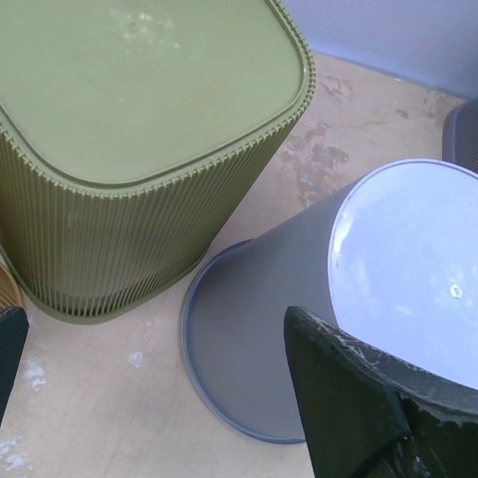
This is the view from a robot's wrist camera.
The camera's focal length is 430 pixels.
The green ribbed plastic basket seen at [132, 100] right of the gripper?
No.
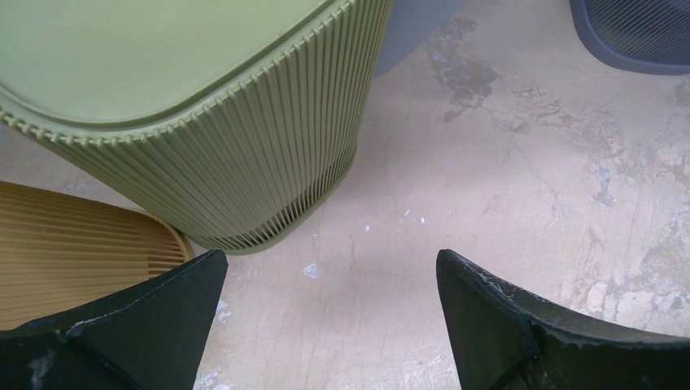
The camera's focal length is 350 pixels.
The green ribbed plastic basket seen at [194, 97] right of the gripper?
No.
